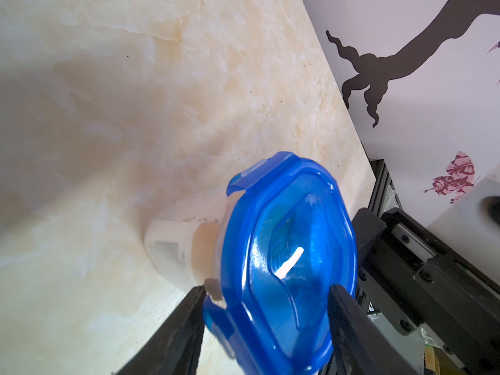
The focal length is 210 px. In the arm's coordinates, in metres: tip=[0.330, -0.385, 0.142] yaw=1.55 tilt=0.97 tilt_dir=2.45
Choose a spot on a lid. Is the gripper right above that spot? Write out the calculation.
Lid: at (286, 259)
Going straight down, the gripper lands at: (168, 267)
Gap right in the picture ≈ 0.011 m
Gap up in the picture ≈ 0.015 m
Picture right, in the arm's axes = (cos(yaw), sin(yaw)) = (cos(1.55), sin(1.55)) = (0.021, 1.000)
Picture up, in the arm's axes = (-sin(yaw), cos(yaw)) = (-1.000, 0.021)
Move = gap right × picture right + gap up × picture up = 0.011 × (0.021, 1.000) + 0.015 × (-1.000, 0.021) = (-0.015, 0.011) m
New position = tip + move = (0.330, -0.385) + (-0.015, 0.011) = (0.315, -0.374) m
Distance to move = √((-0.015)² + 0.011²) = 0.019 m
Lined up (within 0.02 m)? 0.019 < 0.02, so yes
